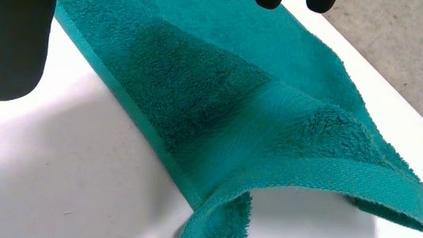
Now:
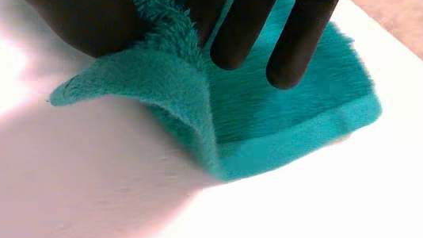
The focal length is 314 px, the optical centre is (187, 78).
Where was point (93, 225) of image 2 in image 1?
[63, 165]
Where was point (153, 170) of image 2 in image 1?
[111, 137]
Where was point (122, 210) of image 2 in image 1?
[84, 159]
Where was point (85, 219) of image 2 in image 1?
[58, 160]
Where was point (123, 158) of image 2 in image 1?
[91, 126]
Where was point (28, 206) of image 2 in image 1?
[21, 146]
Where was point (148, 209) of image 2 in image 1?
[103, 162]
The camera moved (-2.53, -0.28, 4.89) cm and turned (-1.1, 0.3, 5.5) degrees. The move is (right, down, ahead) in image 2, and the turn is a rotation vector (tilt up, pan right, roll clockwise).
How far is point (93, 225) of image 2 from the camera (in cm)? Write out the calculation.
Same point in image 1: (63, 165)
Lens distortion: small
With the camera's turn undone = (63, 165) rotated by (1.1, -0.3, -5.5) degrees = (70, 170)
Shift in y = 170 - 225 = -55 px
Pixels from centre = 170 - 78 = 92 px
Depth = (focal length · move down - pixels from centre · move ahead) / shift = (314 · (-0.28) - 92 · 4.89) / (-55) = (-87.92 - 449.88) / (-55) = -537.8 / (-55) = 9.8 cm
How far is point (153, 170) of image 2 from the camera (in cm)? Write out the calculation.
Same point in image 1: (111, 137)
Lens distortion: small
With the camera's turn undone = (111, 137) rotated by (1.1, -0.3, -5.5) degrees = (115, 138)
Shift in x = 115 - 153 = -38 px
Pixels from centre = 115 - 187 = -72 px
Depth = (focal length · move right - pixels from centre · move ahead) / shift = (314 · (-2.53) - (-72) · 4.89) / (-38) = (-794.42 - (-352.08)) / (-38) = -442.34 / (-38) = 11.6 cm
